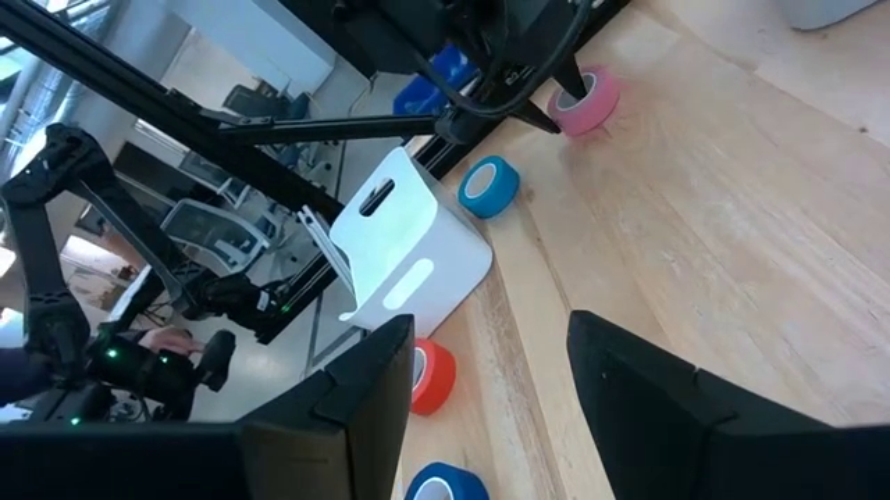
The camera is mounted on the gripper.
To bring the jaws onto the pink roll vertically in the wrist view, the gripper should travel 3.0 centimeters up.
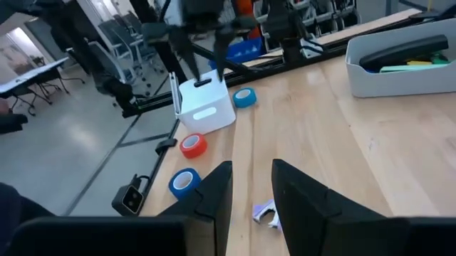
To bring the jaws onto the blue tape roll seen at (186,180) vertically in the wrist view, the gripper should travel 19.4 centimeters down.
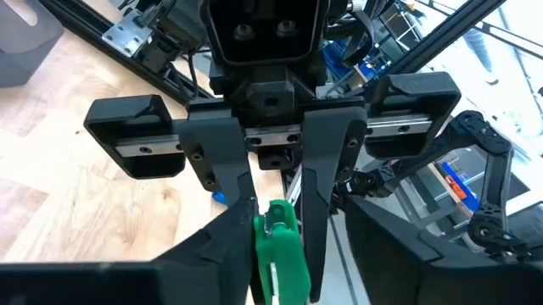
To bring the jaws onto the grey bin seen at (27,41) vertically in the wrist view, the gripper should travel 7.0 centimeters up.
